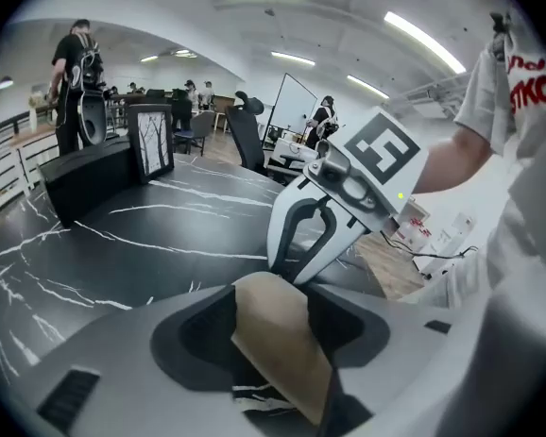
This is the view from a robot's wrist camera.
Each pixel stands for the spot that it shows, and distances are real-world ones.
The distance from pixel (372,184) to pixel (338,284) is 16.4 centimeters.
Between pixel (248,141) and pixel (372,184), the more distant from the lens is pixel (248,141).
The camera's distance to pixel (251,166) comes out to 103.8 centimeters.
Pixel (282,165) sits 140.5 centimeters from the camera.
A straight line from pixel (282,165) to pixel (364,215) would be 138.4 centimeters long.
